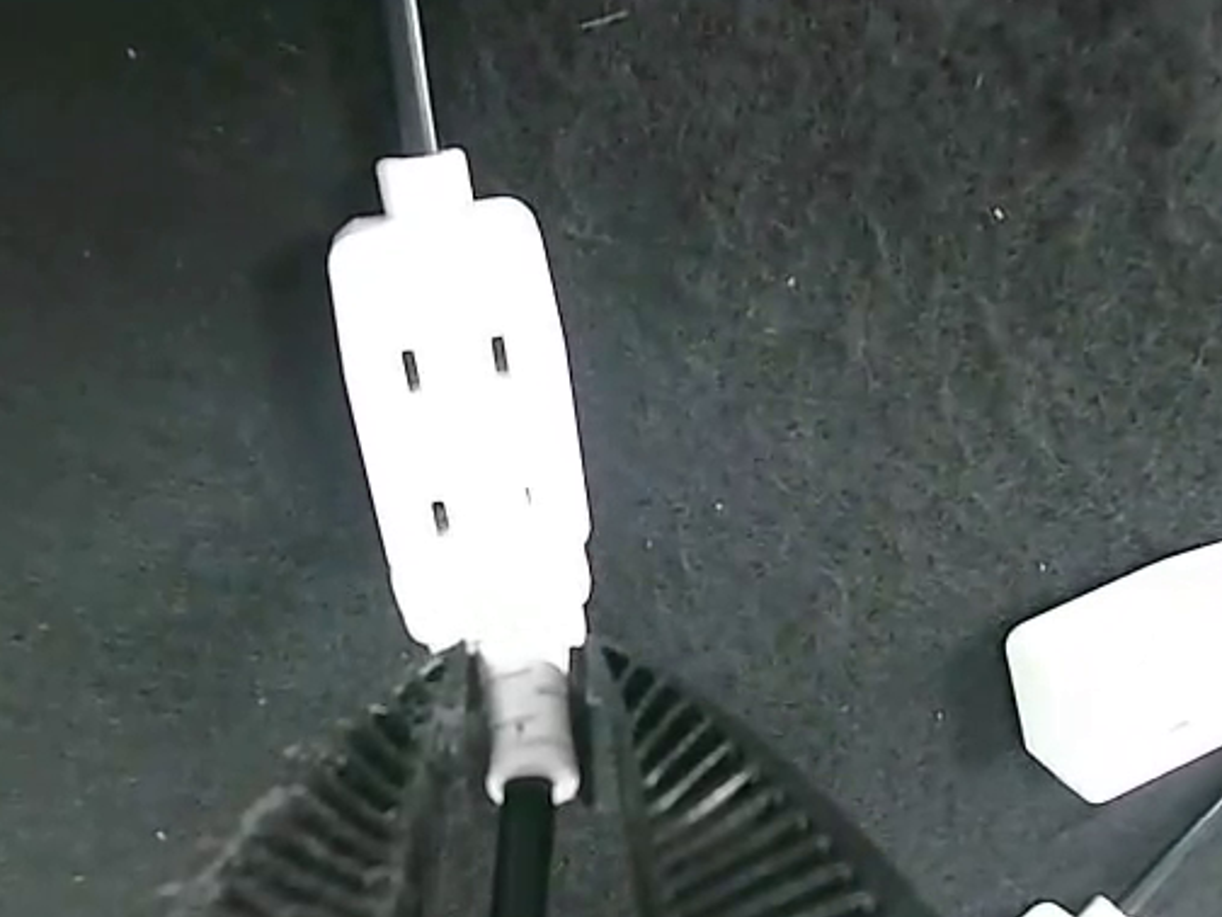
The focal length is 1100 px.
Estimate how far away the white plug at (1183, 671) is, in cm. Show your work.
Physical span ~ 3.3 cm
Edges: (1138, 570), (1218, 747)
Apparent span = sqrt((1218 - 1138)**2 + (747 - 570)**2) = 194 px
Depth = focal length * physical span / apparent span = 1100 * 3.3 / 194 = 18.7 cm
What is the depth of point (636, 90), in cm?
15.3
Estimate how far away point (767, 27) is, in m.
0.153
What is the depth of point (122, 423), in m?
0.159
